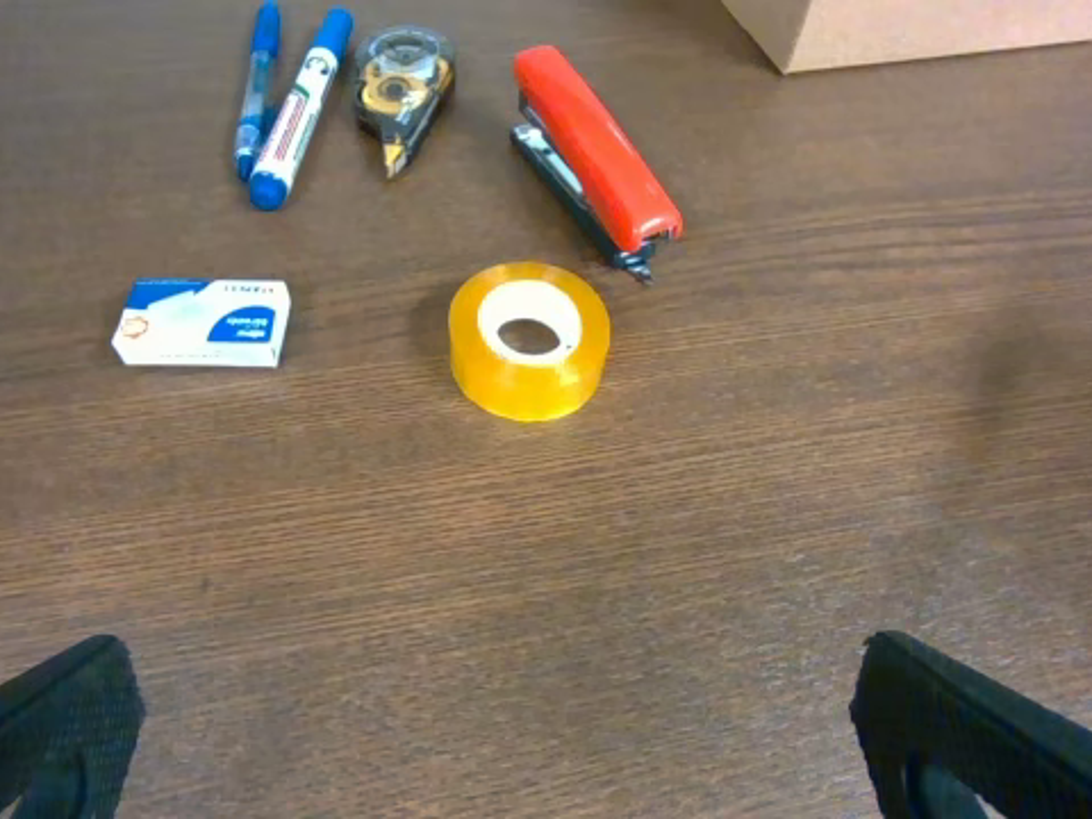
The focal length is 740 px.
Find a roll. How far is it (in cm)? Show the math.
Pixel: (522, 385)
Endpoints: (451, 341), (608, 341)
Span in the image = 608 - 451 = 157 px
Physical span: about 5.1 cm
Depth = focal length * physical span / span in the image = 740 * 5.1 / 157 = 24.0 cm
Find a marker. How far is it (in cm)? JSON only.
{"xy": [280, 160], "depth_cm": 29.3}
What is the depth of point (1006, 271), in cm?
29.5
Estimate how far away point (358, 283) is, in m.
0.28
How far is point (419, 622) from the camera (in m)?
0.21
